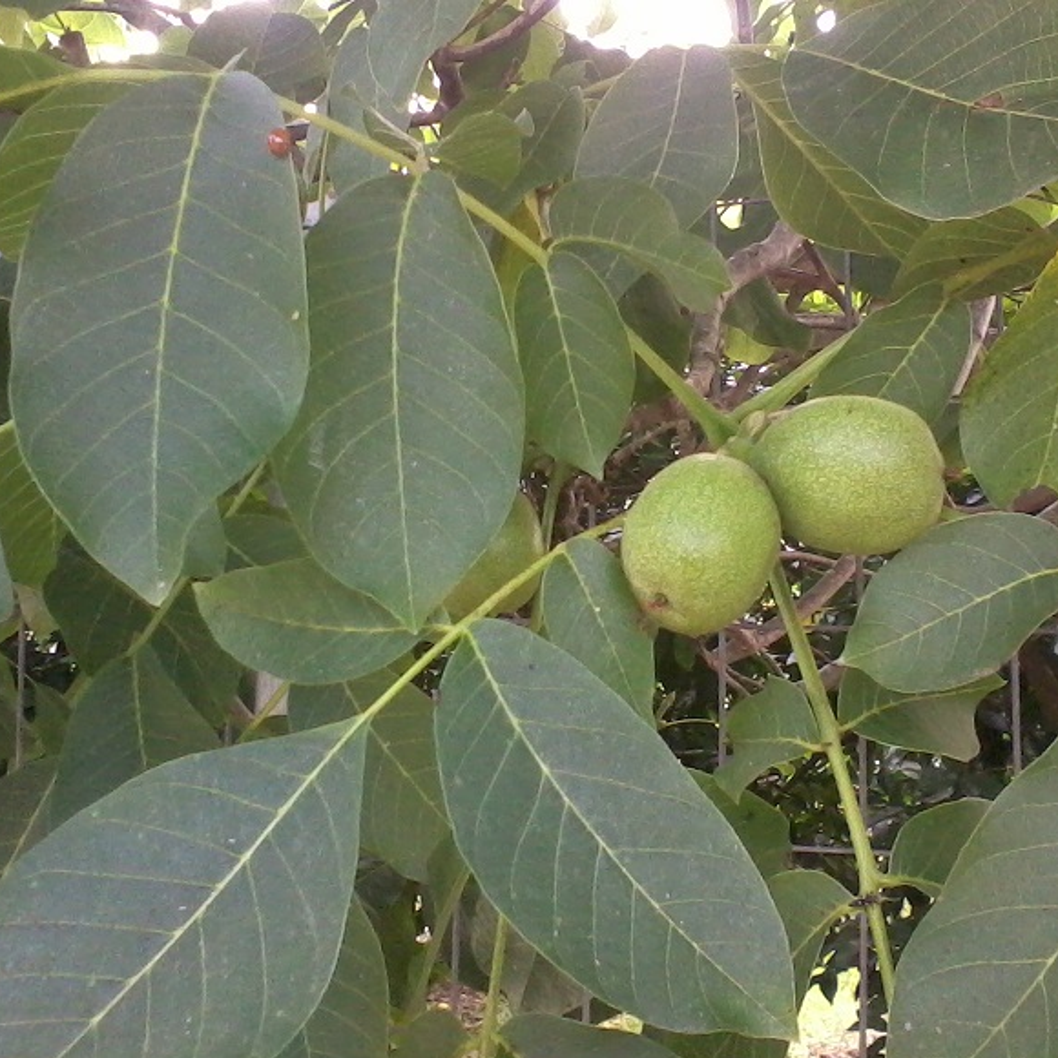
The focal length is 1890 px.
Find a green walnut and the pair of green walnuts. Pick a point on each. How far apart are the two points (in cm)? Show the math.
Green walnut: at (852, 473), depth ≈ 45.3 cm
Pair of green walnuts: at (777, 495), depth ≈ 46.9 cm
Gap in the image plane ≈ 1.7 cm
Depth gap = 46.9 - 45.3 = 1.6 cm
Straight-line distance = √(gap in the image plane² + depth gap²) = √(1.7² + 1.6²) = 2.3 cm
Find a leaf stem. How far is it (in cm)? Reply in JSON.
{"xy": [840, 776], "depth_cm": 45.4}
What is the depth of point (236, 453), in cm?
36.4
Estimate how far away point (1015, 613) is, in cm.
43.3
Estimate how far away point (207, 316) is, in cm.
36.8
